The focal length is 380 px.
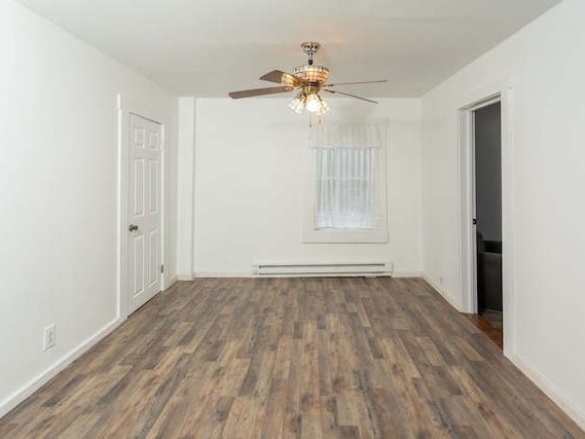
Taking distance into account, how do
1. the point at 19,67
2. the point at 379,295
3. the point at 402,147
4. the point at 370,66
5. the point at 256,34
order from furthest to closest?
the point at 402,147
the point at 379,295
the point at 370,66
the point at 256,34
the point at 19,67

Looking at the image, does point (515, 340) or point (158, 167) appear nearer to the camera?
point (515, 340)

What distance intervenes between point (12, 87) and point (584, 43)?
10.8 feet

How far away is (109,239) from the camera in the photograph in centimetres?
349

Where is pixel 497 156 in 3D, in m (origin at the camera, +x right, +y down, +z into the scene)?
(3.07, -0.94, 5.67)

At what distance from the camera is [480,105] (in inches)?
137

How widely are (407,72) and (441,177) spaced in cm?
128

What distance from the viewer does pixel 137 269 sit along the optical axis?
4.09 m

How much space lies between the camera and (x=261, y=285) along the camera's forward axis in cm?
503

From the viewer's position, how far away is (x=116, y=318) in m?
3.62

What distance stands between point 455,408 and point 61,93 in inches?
132

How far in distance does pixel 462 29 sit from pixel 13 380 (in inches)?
148

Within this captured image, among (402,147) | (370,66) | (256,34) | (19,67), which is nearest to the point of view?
(19,67)

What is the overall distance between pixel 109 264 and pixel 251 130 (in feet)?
8.92

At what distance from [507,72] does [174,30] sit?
8.31ft

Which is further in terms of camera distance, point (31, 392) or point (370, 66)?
point (370, 66)

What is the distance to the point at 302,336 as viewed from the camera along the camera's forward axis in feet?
10.8

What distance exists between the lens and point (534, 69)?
2529 millimetres

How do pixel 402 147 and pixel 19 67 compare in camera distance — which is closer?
pixel 19 67

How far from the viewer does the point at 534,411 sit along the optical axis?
2.16 m

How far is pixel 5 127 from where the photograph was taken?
2264mm

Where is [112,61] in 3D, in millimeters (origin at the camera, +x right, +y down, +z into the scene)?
(-1620, -1428, 3477)

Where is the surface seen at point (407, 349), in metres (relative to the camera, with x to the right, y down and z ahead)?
(0.91, 1.03, 3.01)
